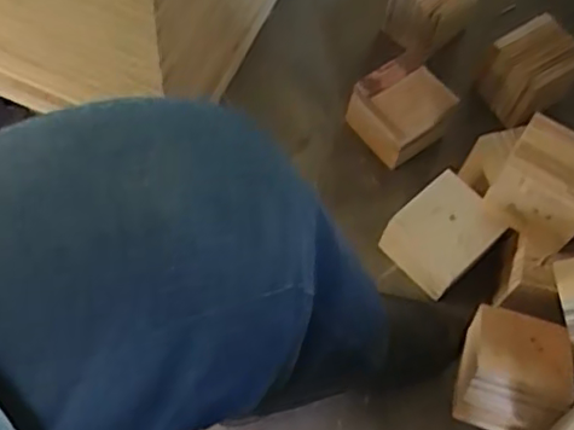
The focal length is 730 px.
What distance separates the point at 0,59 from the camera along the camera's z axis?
2.533 feet

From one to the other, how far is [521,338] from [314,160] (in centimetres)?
37.6

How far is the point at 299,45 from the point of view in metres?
1.228

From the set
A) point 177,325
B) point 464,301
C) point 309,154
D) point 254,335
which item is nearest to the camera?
point 177,325

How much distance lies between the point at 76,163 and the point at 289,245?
94mm

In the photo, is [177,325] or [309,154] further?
[309,154]

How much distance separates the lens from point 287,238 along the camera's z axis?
31.4 centimetres

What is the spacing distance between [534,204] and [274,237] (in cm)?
51.5

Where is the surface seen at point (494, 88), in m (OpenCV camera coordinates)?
(0.284, -0.172, 0.994)

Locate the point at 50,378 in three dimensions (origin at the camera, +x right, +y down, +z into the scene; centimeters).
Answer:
(-8.8, 6.1, 27.0)

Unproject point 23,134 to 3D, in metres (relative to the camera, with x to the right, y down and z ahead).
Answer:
(-0.112, -0.034, 0.308)

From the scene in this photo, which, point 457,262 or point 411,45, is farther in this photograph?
point 411,45

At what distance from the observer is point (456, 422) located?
0.773 meters

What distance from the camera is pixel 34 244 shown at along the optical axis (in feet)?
0.888

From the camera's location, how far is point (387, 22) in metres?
1.067

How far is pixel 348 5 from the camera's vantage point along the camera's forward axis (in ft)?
4.036

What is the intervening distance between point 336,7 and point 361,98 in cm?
34.2

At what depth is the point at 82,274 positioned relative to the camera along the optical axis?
27.0 centimetres

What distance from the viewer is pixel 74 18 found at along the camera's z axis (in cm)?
65.0

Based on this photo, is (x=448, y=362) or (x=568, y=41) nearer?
(x=448, y=362)

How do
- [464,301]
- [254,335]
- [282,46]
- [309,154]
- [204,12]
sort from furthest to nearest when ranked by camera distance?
1. [282,46]
2. [309,154]
3. [464,301]
4. [204,12]
5. [254,335]

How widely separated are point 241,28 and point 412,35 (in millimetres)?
310

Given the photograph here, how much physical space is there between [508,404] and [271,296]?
0.497 meters
